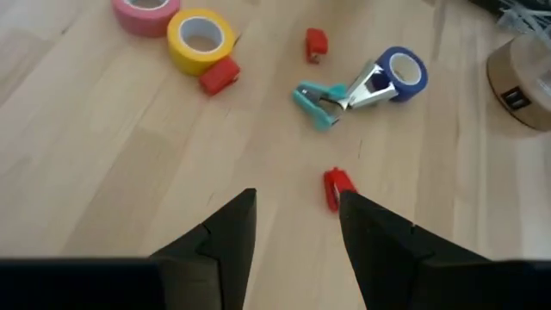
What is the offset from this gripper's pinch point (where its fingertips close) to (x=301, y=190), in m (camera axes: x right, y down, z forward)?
(0.015, 0.015, 0.151)

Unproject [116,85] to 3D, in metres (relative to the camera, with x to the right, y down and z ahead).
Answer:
(-0.139, -0.061, 0.246)

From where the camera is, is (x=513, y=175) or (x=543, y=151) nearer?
(x=513, y=175)

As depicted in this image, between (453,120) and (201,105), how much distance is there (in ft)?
0.998

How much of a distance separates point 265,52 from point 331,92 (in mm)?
85

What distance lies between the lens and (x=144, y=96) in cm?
25.0

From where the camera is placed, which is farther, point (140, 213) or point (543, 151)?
point (543, 151)

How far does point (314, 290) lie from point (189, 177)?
14.1 cm

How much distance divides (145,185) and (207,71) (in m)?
0.115

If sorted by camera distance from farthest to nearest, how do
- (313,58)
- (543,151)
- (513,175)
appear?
(543,151)
(513,175)
(313,58)

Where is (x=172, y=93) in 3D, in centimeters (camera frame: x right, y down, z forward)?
(-9.4, -5.6, 25.8)

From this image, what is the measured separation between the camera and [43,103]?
0.225m

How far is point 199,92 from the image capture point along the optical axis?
0.871ft

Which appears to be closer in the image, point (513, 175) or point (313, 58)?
point (313, 58)

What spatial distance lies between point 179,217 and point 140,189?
38 mm

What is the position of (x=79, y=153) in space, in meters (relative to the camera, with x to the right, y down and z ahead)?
(-0.154, 0.000, 0.219)

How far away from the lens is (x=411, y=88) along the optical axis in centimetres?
31.1

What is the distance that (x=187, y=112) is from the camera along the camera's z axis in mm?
255

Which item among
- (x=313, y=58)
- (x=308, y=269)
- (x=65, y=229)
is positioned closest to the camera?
(x=65, y=229)

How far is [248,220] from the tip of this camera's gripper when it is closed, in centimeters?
3.1

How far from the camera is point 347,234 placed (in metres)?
0.097

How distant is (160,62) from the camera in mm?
265

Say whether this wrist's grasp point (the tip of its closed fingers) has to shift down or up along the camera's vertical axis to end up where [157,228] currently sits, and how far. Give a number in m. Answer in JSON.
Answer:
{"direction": "down", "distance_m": 0.039}

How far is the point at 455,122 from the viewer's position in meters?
0.346

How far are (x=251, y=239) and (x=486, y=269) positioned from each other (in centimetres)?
6.5

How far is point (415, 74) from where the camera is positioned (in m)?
0.321

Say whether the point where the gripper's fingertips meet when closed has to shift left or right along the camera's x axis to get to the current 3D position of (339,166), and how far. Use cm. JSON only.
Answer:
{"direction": "right", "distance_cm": 5.5}
